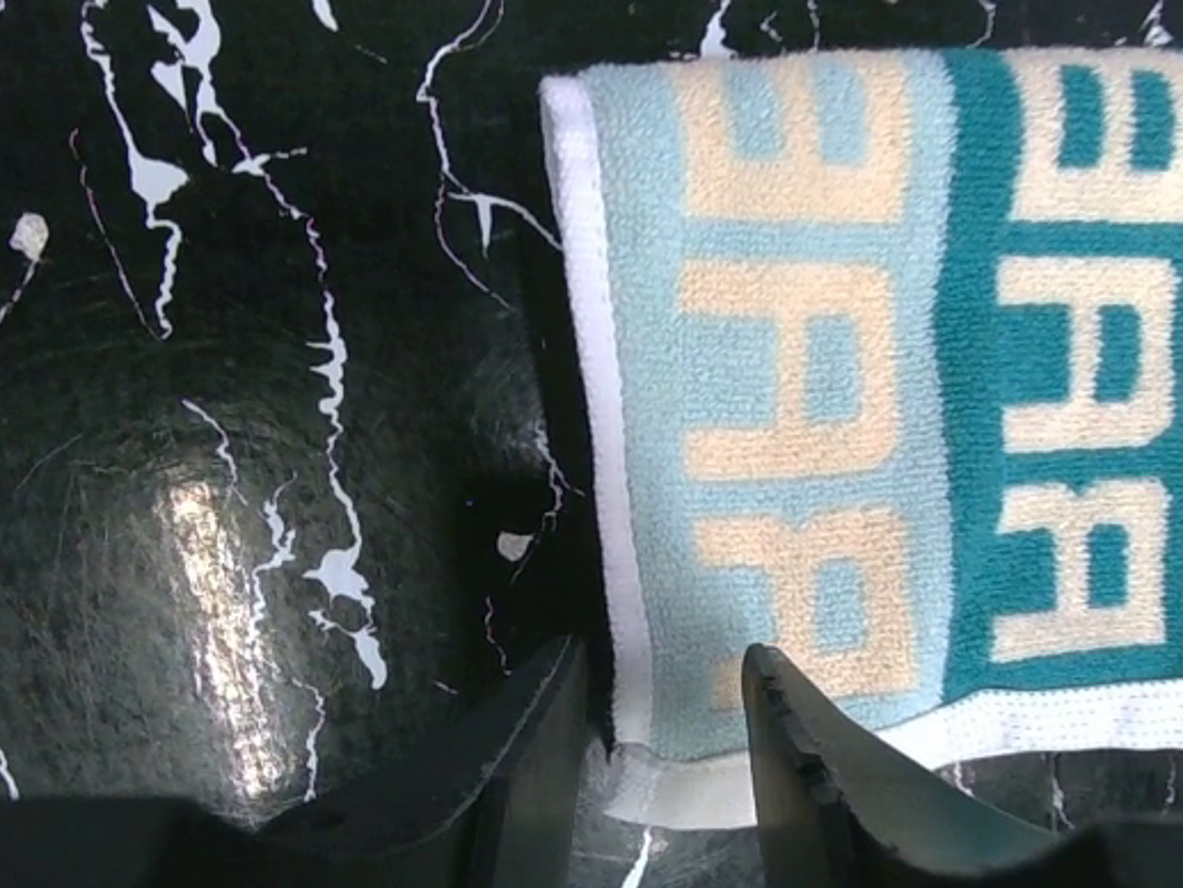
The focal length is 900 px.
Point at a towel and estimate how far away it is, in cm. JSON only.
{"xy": [996, 360], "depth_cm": 16.1}
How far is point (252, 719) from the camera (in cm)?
15.9
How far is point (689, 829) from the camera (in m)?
0.183
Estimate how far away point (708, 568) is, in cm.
15.3
